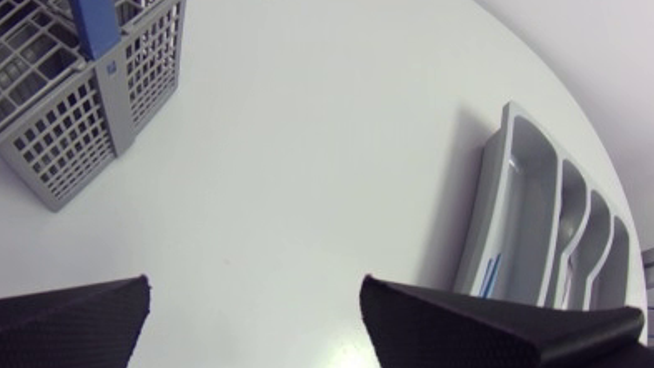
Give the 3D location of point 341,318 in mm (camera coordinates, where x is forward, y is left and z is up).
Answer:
(270, -13, -100)

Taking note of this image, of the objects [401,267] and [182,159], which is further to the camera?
[401,267]

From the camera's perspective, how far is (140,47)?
0.587 ft

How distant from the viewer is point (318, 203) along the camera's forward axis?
29.7 cm

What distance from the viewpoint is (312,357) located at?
0.824 feet

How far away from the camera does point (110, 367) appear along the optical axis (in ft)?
0.230

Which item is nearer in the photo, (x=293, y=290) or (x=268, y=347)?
(x=268, y=347)

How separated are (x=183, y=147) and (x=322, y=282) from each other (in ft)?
0.478

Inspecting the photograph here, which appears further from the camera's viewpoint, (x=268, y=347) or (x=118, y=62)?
(x=268, y=347)

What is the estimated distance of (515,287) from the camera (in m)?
0.323

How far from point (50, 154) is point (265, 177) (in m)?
0.159

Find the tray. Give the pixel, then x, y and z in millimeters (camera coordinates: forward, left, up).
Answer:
(481, 225), at (300, -132, -34)

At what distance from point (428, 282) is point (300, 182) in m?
0.138

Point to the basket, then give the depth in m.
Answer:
[100, 94], 0.167 m

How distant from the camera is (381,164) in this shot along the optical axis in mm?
334

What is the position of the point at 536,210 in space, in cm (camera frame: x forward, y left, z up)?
(35.4, -22.2, -2.6)

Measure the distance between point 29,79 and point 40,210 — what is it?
0.411 ft

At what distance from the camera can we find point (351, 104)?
347 millimetres

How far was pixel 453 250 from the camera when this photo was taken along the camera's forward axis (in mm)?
331
